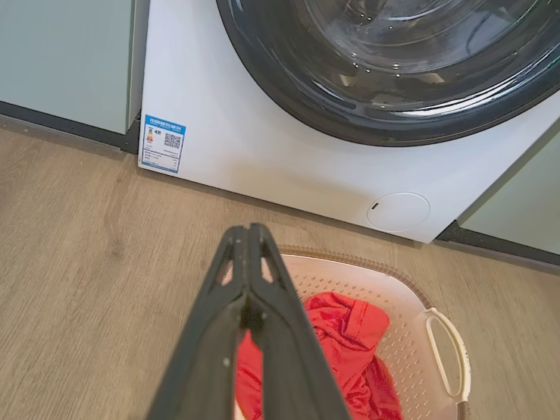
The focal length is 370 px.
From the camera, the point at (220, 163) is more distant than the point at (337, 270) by 0.125 metres.
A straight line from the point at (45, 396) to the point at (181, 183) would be 0.399 metres long.
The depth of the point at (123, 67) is 0.523 metres.
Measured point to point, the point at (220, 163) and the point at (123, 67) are 0.217 metres apart.
